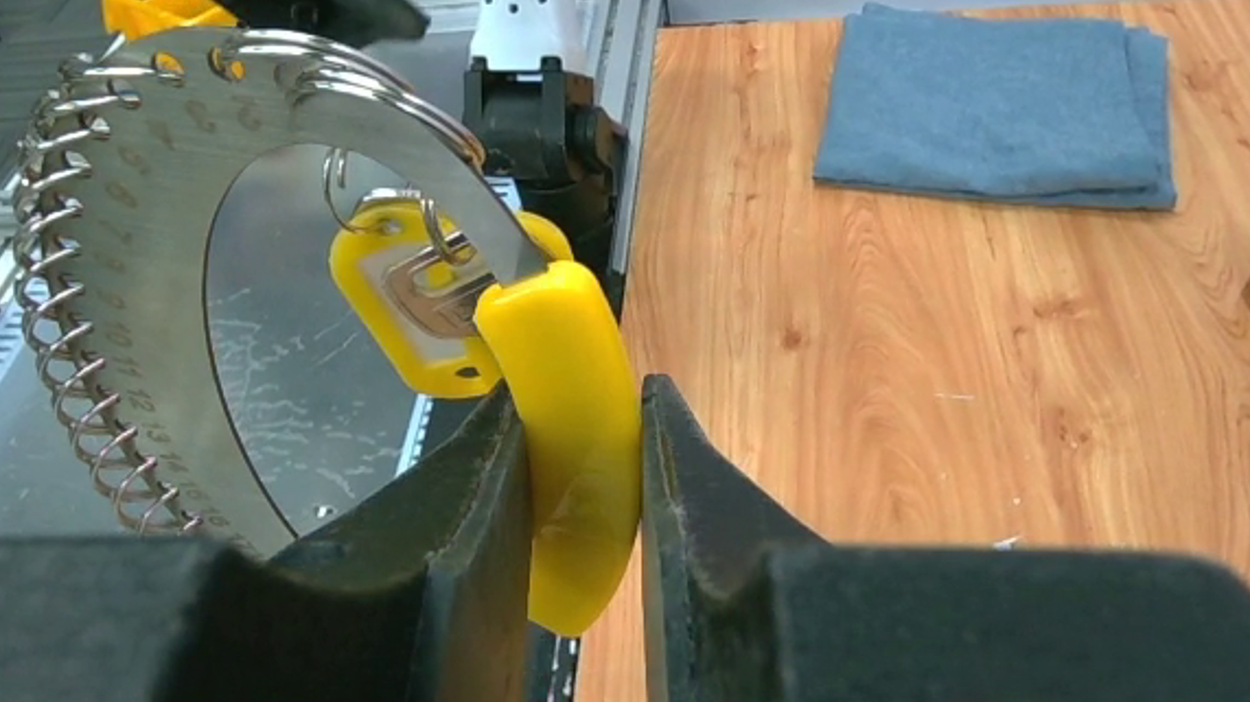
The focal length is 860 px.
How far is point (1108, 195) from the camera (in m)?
0.575
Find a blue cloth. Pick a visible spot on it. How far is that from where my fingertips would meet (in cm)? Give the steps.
Where the fingertips would meet: pixel (591, 395), depth ~ 14.9 cm
Blue cloth: pixel (1032, 112), depth ~ 62.5 cm
Ahead = object depth - fingertip depth = 62.5 - 14.9 = 47.6 cm
Right of the fingertips ~ 30.5 cm
Down from the fingertips ~ -14.6 cm
Straight-line distance = sqrt(ahead**2 + right**2 + down**2) = sqrt(47.6**2 + 30.5**2 + (-14.6)**2) = 58.4 cm
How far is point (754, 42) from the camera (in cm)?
75.3
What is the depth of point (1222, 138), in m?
0.608
